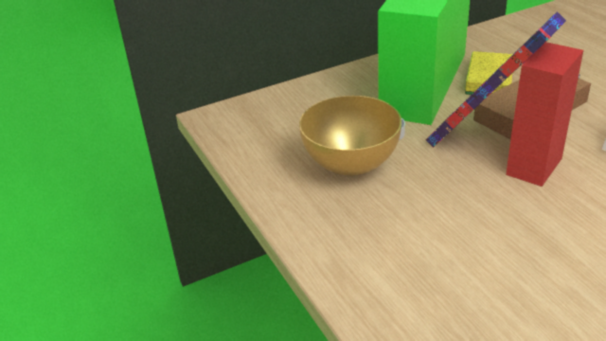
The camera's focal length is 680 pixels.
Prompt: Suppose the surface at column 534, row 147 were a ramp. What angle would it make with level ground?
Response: About 90°.

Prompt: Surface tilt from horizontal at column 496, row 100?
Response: About 0°.

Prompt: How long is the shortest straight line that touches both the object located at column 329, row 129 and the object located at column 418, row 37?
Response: About 6 cm.

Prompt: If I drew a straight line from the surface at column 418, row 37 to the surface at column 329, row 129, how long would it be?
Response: About 18 cm.

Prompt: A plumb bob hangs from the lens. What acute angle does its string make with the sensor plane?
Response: About 36°.

